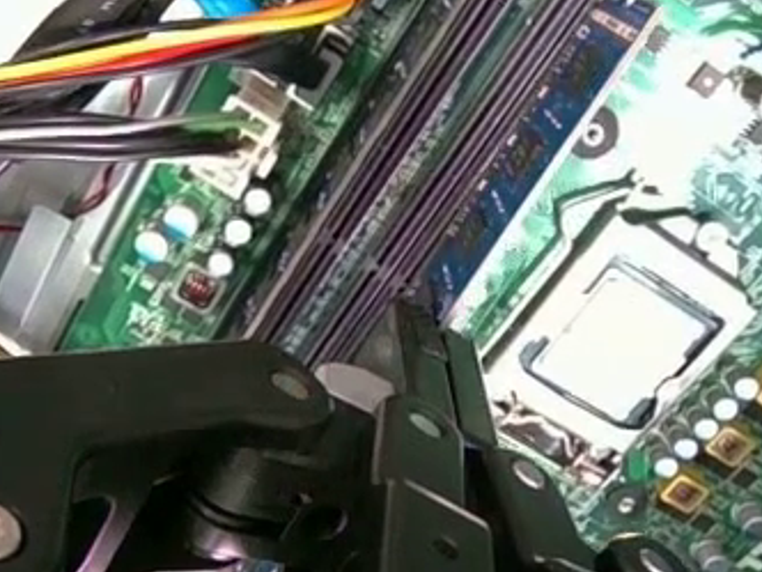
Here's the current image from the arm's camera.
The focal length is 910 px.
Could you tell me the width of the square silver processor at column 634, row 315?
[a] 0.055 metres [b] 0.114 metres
[a] 0.055 metres
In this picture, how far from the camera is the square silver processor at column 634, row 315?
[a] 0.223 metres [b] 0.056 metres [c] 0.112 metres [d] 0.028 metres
[a] 0.223 metres
